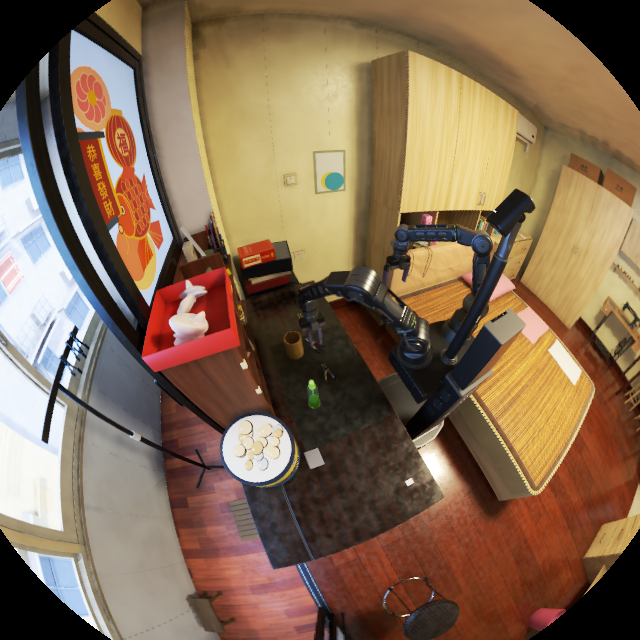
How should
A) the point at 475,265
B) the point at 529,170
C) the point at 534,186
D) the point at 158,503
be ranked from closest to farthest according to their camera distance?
1. the point at 475,265
2. the point at 158,503
3. the point at 529,170
4. the point at 534,186

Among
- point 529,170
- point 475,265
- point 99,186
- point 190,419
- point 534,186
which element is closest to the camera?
point 99,186

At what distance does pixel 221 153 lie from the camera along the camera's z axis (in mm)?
1083

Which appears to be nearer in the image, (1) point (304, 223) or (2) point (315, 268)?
(1) point (304, 223)

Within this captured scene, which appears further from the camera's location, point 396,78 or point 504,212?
point 396,78

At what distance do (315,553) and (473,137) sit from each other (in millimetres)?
2623

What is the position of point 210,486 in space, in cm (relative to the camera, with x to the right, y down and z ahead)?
(-80.7, 122.7, 125.0)

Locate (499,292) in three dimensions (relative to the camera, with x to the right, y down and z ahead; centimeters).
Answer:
(176.2, -27.0, 177.0)

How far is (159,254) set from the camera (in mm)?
728

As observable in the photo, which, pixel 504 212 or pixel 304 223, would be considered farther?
pixel 304 223

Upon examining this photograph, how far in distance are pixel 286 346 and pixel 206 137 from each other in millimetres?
1352

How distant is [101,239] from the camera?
33.3 centimetres

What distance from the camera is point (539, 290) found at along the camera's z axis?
2.444 m

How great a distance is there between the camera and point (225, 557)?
866mm

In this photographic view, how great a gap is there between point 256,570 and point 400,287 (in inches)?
97.19

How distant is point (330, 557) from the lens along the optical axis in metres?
0.914

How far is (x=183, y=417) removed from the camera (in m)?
1.631

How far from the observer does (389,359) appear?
100.8 centimetres

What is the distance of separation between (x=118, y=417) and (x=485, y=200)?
3.517 metres

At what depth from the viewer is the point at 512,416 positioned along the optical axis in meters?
1.064

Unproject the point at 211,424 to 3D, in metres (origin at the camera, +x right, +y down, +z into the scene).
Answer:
(-0.492, 0.474, 0.890)

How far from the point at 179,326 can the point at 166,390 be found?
16.15 inches

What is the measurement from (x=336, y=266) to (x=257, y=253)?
913 millimetres
